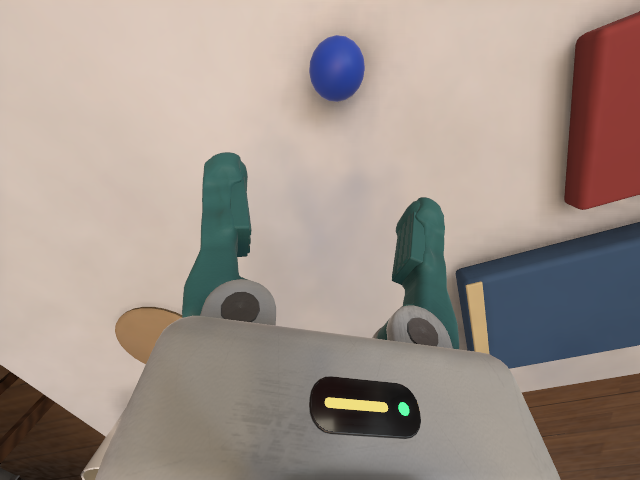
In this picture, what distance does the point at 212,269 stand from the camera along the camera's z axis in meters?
0.072

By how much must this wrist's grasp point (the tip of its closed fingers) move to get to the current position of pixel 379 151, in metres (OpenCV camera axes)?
(0.047, -0.054, 0.099)

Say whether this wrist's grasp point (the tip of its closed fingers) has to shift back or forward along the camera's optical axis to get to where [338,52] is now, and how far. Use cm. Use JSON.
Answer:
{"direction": "forward", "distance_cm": 3.7}

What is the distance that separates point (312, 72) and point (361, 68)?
0.105 feet

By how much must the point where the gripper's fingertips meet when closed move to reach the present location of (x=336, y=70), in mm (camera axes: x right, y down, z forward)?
(6, -85, 40)

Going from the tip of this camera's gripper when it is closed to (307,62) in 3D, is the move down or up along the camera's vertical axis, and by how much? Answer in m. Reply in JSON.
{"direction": "up", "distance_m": 0.110}

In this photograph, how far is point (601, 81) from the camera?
17.3 centimetres

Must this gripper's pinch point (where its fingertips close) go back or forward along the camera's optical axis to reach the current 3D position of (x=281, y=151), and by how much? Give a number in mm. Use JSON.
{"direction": "forward", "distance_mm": 102}

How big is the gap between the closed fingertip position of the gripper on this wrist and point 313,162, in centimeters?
11.5

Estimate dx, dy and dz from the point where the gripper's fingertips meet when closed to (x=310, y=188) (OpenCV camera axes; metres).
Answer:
(-0.013, -0.026, 0.117)

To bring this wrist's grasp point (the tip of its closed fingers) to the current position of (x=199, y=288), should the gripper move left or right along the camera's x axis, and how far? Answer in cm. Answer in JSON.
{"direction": "left", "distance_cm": 3.5}

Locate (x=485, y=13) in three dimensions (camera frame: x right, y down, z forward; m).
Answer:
(0.112, -0.153, 0.175)

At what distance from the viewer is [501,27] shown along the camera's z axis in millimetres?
178

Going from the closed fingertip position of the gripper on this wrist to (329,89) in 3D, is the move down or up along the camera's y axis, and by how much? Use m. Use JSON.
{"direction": "up", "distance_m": 0.078}

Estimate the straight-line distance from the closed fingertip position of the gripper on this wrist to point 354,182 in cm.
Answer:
12.0

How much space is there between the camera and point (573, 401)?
1.105 m

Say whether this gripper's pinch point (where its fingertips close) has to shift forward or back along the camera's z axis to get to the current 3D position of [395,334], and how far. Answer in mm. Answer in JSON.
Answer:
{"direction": "back", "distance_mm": 51}

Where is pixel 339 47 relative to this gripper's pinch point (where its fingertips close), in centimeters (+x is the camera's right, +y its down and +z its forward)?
(0.8, -9.7, 3.7)

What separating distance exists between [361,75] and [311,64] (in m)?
0.033

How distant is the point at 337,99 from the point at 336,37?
0.034 meters
